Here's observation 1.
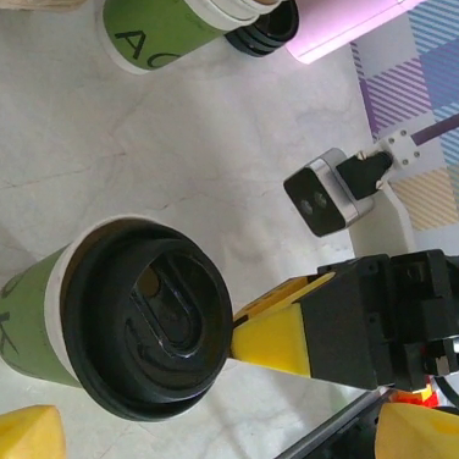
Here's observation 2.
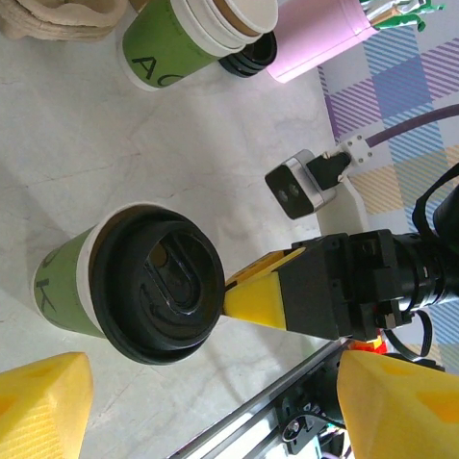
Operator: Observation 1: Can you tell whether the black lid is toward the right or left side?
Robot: left
